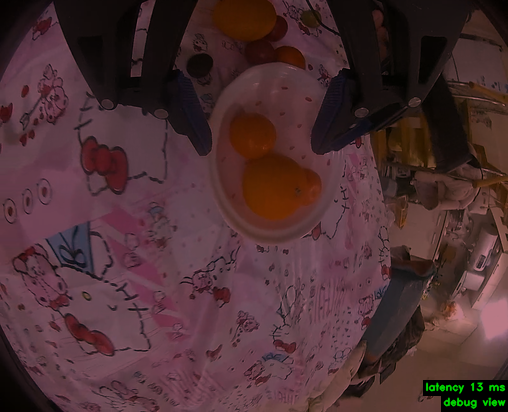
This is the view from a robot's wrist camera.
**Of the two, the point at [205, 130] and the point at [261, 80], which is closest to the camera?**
point at [205, 130]

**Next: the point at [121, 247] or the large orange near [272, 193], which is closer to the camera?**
point at [121, 247]

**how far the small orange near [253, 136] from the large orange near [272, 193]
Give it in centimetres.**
5.1

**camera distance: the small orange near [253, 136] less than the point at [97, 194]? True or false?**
False

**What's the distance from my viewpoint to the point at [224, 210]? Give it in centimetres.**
16.7

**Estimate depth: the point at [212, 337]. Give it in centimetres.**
17.8

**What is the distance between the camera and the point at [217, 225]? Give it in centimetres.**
18.0

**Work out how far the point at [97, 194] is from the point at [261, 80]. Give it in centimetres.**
17.5

